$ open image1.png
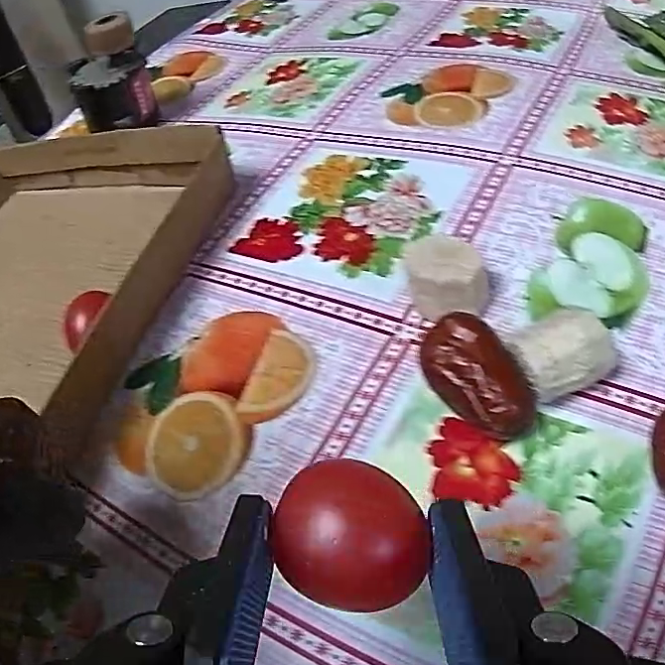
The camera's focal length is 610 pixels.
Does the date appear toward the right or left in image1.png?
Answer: Right.
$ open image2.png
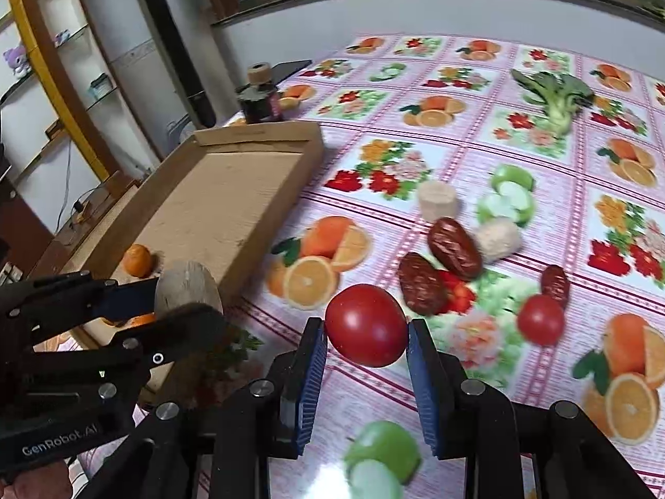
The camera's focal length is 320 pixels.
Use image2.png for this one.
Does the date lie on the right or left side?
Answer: Right.
